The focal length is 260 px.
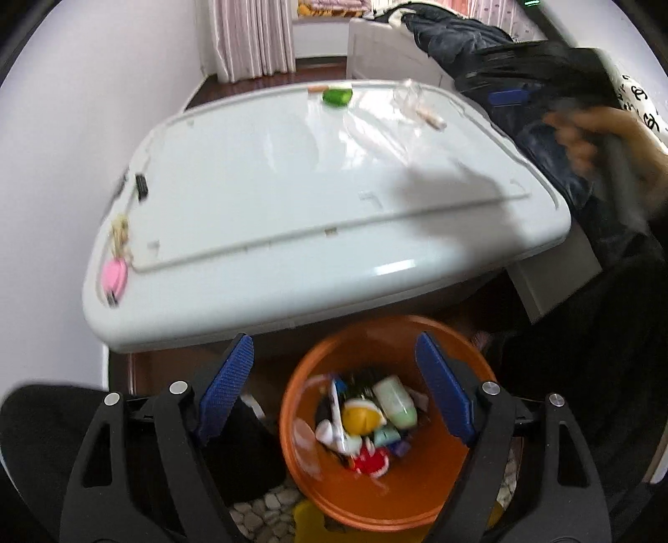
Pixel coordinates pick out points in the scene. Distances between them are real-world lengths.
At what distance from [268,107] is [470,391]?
0.461 metres

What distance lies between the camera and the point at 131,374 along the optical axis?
17.22 inches

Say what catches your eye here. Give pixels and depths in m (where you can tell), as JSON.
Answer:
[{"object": "black clip", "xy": [141, 186], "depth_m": 0.252}, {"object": "green scrap", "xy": [337, 96], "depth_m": 0.351}, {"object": "pink keyring", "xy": [113, 275]}, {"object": "pale green bottle", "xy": [397, 403], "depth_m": 0.348}, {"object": "orange bin", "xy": [301, 450]}, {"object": "white tube", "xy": [336, 413], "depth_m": 0.348}]

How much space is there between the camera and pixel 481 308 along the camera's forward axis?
55.6cm

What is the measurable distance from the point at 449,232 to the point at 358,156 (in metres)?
0.142

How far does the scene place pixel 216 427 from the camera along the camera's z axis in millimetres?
70

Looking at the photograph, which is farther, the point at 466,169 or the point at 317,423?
the point at 317,423

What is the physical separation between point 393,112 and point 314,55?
5.902 ft

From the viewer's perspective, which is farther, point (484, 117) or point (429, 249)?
point (484, 117)

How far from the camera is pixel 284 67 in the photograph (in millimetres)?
1418

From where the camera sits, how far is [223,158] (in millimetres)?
283

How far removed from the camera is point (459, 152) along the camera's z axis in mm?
307

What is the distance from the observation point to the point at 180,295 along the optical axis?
0.183 meters

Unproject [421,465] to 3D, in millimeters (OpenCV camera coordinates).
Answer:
(133, 303, 299)

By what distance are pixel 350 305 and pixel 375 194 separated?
118mm

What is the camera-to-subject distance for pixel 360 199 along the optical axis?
0.244 metres

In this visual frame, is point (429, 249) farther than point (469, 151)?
No

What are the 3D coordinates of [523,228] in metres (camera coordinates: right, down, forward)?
(0.214, -0.049, 0.233)
